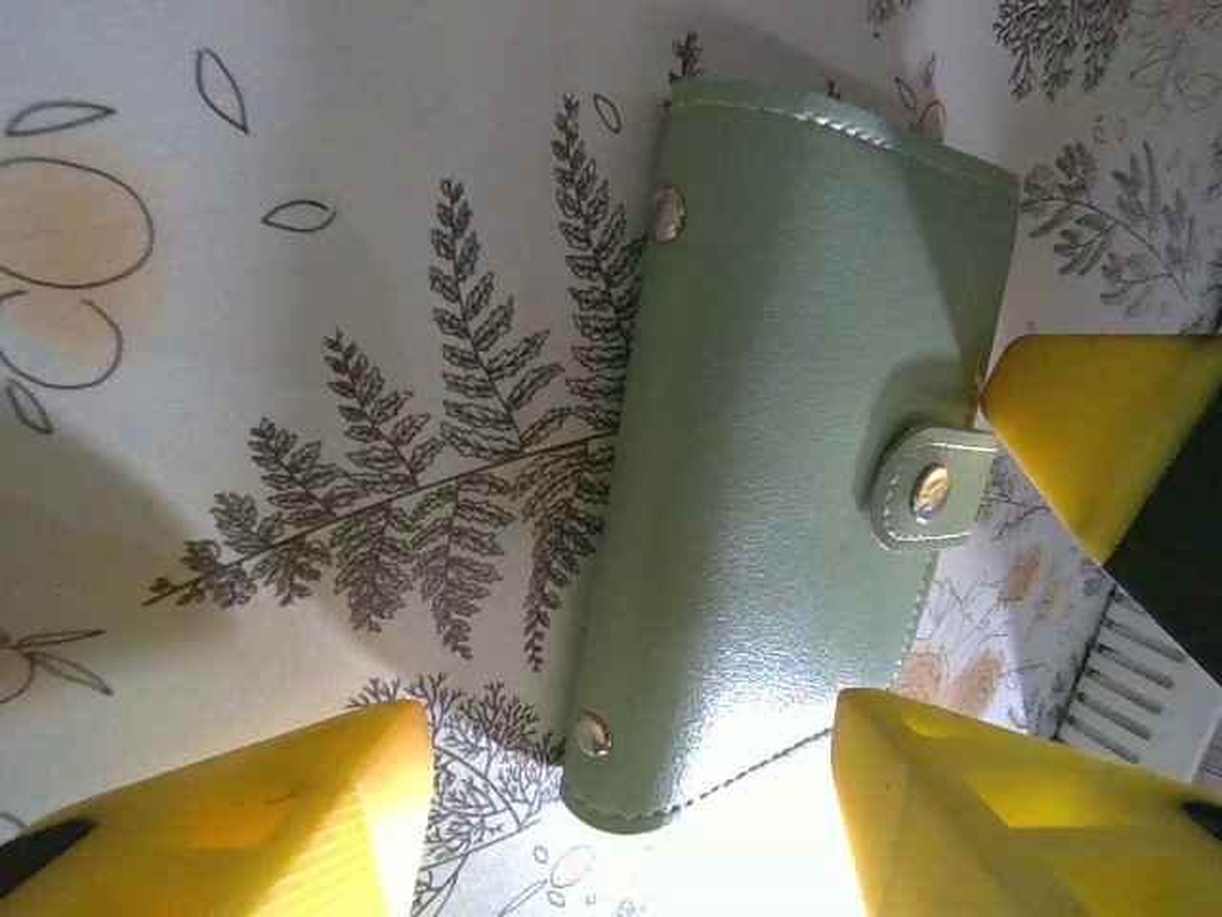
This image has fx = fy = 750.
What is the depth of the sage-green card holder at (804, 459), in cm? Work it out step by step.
True size ≈ 10.1 cm
Edges: (751, 772), (858, 112)
Size in the image = √((858 − 751)² + (772 − 112)²) = 669 px
Distance = focal length × true size ÷ size in the image = 750 × 10.1 ÷ 669 = 11.3 cm
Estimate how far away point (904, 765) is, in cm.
7.1
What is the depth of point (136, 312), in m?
0.069
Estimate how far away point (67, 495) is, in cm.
7.0
